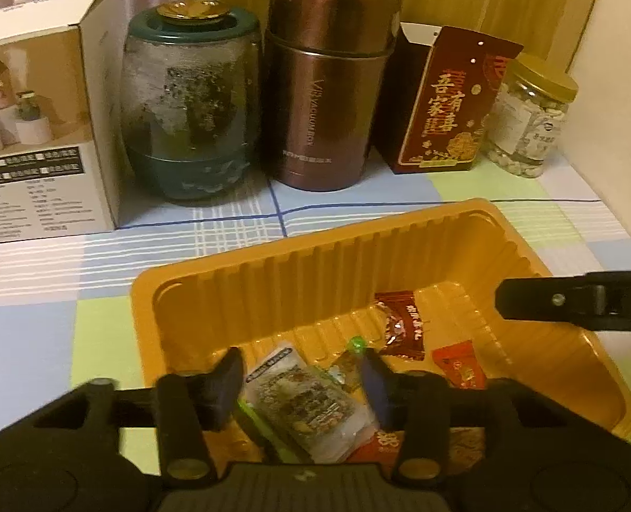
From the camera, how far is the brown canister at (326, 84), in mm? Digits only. 304
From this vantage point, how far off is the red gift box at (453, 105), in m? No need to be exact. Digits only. 0.36
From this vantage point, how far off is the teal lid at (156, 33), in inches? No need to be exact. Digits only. 9
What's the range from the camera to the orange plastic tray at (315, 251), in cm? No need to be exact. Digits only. 25
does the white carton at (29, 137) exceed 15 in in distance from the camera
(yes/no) No.
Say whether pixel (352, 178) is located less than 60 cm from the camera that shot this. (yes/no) Yes.
